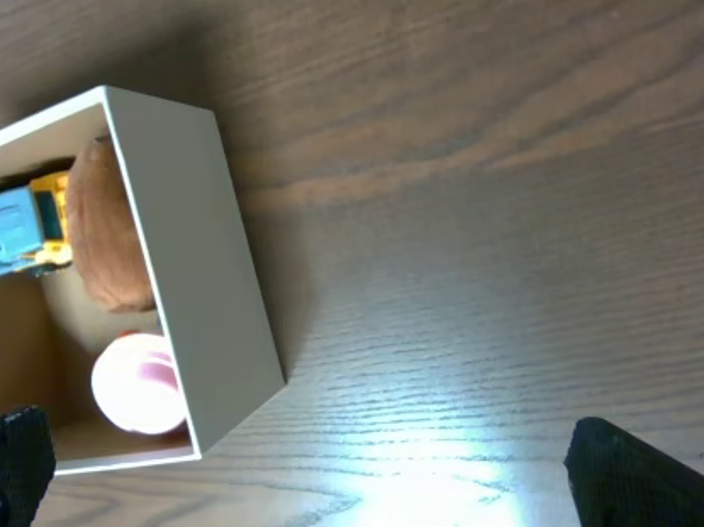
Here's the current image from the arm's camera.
Question: What is the depth value of pixel (579, 405) (cm)?
Answer: It's roughly 30.9 cm from the lens.

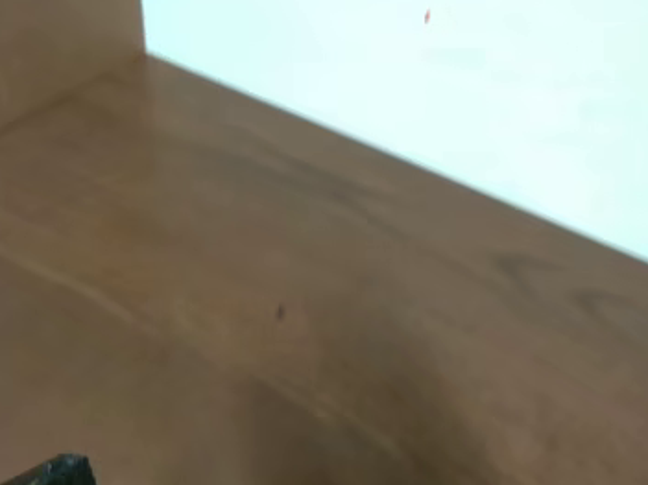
Question: What is the depth value of pixel (645, 349) (cm)?
Answer: It's roughly 54.0 cm from the lens.

